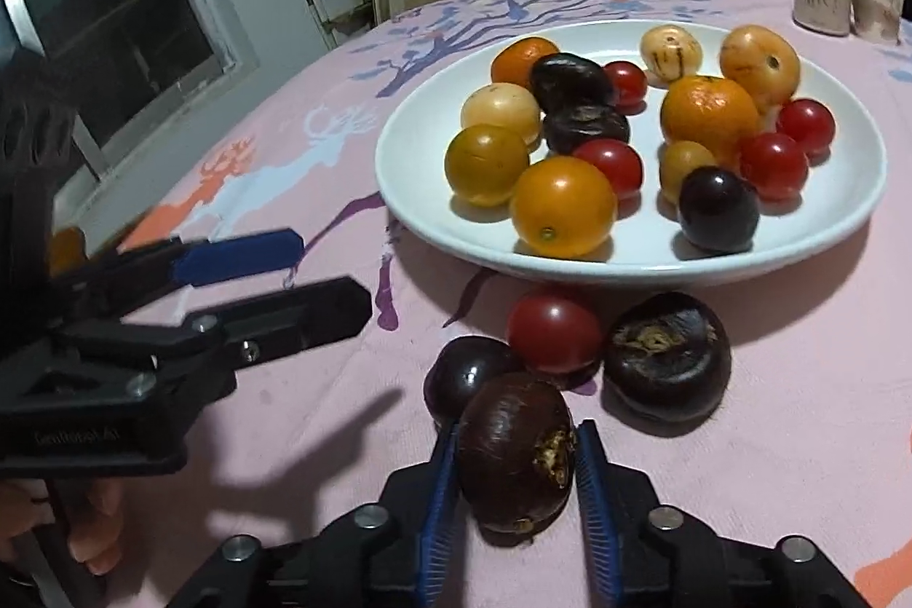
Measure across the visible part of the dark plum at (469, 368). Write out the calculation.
Physical span ≈ 3.0 cm
Edges: (425, 402), (503, 342)
Apparent span = √((503 - 425)² + (402 - 342)²) = 98 px
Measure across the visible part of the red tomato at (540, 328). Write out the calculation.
Physical span ≈ 3.0 cm
Edges: (507, 322), (603, 341)
Apparent span = √((603 - 507)² + (341 - 322)²) = 98 px
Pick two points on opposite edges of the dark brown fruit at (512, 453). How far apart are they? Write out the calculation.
Physical span ≈ 2.9 cm
Edges: (457, 452), (573, 456)
Apparent span = √((573 - 457)² + (456 - 452)²) = 116 px
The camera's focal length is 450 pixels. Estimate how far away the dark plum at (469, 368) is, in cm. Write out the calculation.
Depth = focal length · physical span / apparent span = 450 · 3.0 / 98 = 13.8 cm
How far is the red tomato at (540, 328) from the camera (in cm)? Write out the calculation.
Depth = focal length · physical span / apparent span = 450 · 3.0 / 98 = 13.8 cm
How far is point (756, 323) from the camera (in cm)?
14.4
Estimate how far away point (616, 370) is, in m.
0.126
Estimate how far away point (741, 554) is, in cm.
6.7
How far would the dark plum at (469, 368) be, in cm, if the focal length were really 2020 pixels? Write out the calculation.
Depth = focal length · physical span / apparent span = 2020 · 3.0 / 98 = 61.8 cm
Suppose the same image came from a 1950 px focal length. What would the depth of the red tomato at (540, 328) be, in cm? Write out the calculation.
Depth = focal length · physical span / apparent span = 1950 · 3.0 / 98 = 59.7 cm
